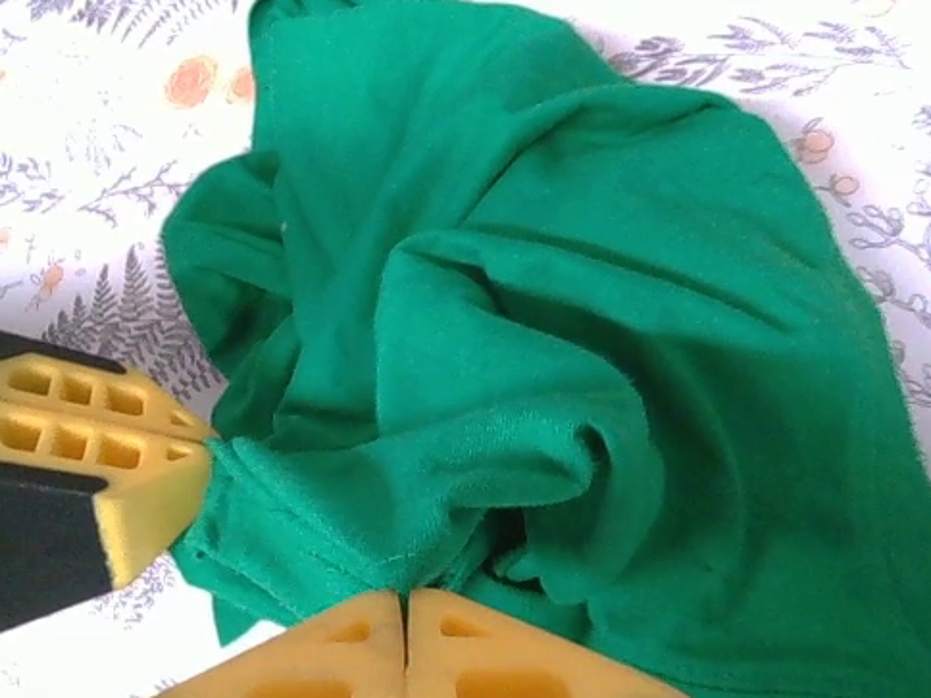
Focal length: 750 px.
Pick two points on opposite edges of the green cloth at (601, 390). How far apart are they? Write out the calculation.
True size ≈ 26.2 cm
Opposite edges: (169, 264), (930, 487)
Size in the image = √((930 − 169)² + (487 − 264)²) = 793 px
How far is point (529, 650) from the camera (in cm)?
7.4
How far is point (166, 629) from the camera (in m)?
0.29
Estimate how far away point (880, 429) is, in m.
0.17
